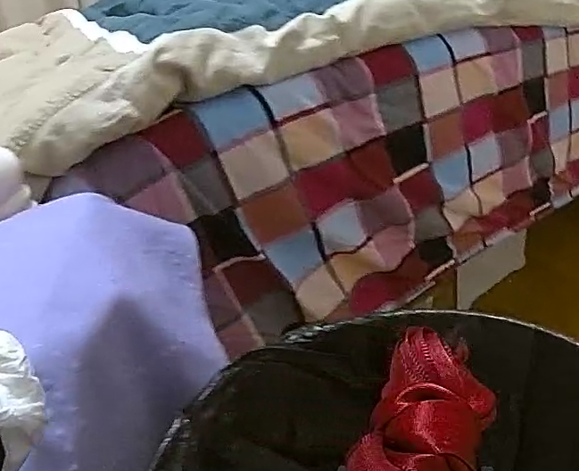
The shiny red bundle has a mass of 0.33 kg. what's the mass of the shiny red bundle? The shiny red bundle's mass is 0.33 kg.
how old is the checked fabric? can't tell from the photo
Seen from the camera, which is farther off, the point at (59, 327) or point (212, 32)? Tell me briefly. Point (212, 32) is more distant.
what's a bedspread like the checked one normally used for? It's used to cover a bed.
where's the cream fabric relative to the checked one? The cream fabric is on top of the checked fabric.
